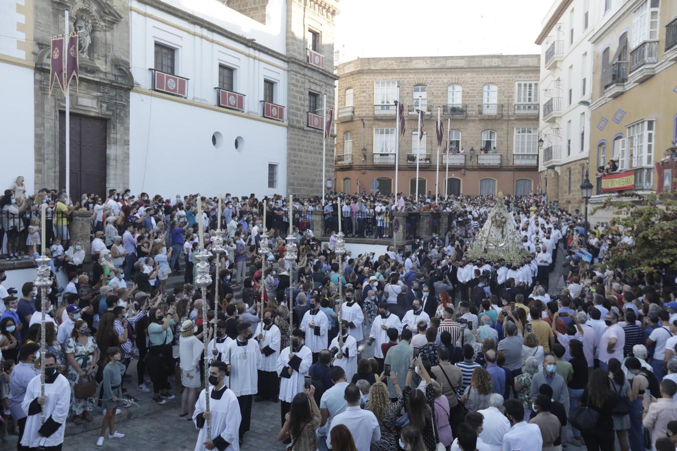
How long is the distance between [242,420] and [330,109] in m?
19.3

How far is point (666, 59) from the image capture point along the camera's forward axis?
17812mm

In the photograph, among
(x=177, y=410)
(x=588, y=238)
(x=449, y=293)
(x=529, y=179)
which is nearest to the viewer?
(x=177, y=410)

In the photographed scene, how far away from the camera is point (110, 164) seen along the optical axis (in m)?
19.1

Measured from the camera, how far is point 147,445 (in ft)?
24.7

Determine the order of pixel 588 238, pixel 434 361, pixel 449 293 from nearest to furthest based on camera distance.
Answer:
pixel 434 361 → pixel 449 293 → pixel 588 238

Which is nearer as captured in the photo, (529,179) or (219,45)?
(219,45)

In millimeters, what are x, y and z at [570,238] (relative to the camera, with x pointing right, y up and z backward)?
(8431, -483, -19750)

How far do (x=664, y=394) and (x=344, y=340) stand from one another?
4251 mm

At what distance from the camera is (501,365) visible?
7.02m

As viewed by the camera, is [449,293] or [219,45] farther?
[219,45]

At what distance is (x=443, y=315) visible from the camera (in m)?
8.83

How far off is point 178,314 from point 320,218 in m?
12.4

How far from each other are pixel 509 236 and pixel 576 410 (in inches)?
510

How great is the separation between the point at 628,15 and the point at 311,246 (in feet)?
51.9

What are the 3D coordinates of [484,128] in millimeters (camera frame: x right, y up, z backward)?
(11353, 7562, -42344)

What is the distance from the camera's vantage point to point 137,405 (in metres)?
8.68

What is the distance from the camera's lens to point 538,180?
1642 inches

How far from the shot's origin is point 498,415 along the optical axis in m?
5.53

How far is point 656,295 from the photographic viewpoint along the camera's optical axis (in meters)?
9.47

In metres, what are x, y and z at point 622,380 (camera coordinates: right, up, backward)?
(3.34, -1.82, -6.40)

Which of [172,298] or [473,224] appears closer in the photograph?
[172,298]

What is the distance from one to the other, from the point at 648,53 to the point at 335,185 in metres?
28.8
